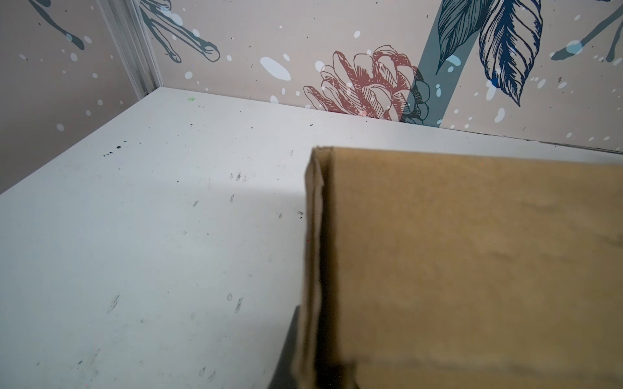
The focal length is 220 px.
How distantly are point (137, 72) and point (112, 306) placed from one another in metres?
0.455

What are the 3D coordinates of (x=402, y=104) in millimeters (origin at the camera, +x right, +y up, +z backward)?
(196, 171, -467)

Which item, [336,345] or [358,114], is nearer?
[336,345]

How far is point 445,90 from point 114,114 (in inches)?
25.89

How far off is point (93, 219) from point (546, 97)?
0.754 meters

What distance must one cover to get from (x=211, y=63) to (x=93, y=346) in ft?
1.504

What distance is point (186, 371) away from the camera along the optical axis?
15.3 centimetres

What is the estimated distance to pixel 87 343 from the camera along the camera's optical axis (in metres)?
0.158

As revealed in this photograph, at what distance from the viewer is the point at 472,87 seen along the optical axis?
0.437m

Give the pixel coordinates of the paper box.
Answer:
(472,253)

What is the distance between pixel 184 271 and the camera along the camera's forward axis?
7.86 inches

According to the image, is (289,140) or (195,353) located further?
(289,140)

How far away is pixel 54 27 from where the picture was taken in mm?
317

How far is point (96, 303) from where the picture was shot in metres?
0.176

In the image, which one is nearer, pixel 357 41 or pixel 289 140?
pixel 289 140

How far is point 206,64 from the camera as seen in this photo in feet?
1.487

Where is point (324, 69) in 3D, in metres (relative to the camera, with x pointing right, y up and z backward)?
(0.030, 0.226, -0.441)

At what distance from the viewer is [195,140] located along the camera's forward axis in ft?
1.106
